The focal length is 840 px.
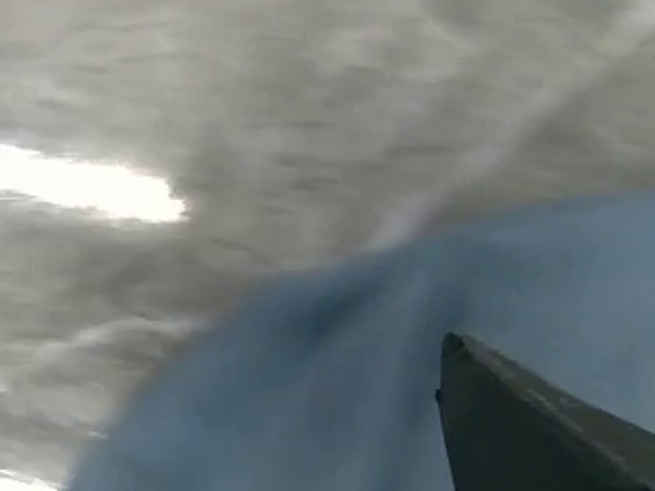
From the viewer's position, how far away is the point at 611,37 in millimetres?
236

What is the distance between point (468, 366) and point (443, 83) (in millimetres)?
114

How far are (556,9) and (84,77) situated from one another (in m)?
0.129

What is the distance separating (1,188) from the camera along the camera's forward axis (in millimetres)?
217

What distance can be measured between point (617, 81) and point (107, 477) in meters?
0.178

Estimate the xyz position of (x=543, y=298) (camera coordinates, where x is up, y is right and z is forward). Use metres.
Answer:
(-0.015, 0.059, 0.239)

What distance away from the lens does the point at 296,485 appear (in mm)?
233

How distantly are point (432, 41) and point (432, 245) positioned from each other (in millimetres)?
55

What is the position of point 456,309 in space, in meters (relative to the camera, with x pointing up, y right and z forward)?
(-0.018, 0.035, 0.236)

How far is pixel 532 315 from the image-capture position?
0.239 meters

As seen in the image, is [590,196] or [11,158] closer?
[11,158]

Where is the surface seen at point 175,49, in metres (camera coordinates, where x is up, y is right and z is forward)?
(0.052, -0.041, 0.221)

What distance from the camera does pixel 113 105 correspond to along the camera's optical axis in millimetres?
219

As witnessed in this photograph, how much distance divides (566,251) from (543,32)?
6.0 centimetres

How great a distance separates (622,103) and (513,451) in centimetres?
15.1

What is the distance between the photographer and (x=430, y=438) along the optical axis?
237mm

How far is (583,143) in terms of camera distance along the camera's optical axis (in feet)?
0.777

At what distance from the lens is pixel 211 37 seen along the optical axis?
0.727ft

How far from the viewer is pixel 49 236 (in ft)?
0.721
